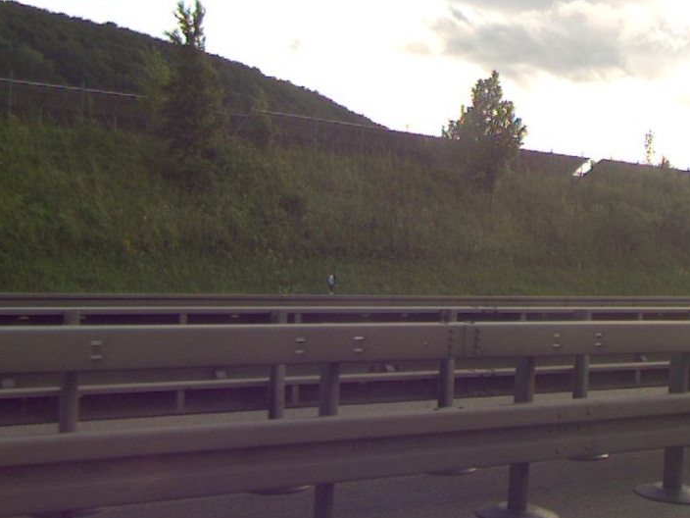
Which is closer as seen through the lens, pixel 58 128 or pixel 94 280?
pixel 94 280

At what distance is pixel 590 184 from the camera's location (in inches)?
1934

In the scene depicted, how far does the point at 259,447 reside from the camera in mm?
4530

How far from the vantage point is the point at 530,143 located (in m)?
51.7

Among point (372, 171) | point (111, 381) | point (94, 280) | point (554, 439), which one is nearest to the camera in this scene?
point (554, 439)

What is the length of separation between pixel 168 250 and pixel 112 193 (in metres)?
2.92

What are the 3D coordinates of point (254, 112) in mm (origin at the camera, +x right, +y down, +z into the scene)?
(-3607, -5688, 39452)

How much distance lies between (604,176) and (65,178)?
29120 millimetres

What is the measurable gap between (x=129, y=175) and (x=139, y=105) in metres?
6.57

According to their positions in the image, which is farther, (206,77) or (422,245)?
(422,245)

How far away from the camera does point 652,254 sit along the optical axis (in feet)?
151

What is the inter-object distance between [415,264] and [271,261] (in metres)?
6.20

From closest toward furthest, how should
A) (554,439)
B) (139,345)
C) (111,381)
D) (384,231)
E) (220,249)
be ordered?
(139,345), (554,439), (111,381), (220,249), (384,231)

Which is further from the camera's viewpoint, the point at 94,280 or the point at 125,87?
the point at 125,87

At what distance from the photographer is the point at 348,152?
4144cm

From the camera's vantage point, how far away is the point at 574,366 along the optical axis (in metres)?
7.61

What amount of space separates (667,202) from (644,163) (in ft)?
13.2

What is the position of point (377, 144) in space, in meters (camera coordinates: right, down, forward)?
(1.67, -5.35, 47.06)

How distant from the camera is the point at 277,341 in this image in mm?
4780

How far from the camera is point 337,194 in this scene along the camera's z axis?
1477 inches

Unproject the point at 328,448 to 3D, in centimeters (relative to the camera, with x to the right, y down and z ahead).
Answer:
(-7, 88, 468)

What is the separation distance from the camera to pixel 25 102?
113 ft

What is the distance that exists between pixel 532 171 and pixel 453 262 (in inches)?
524
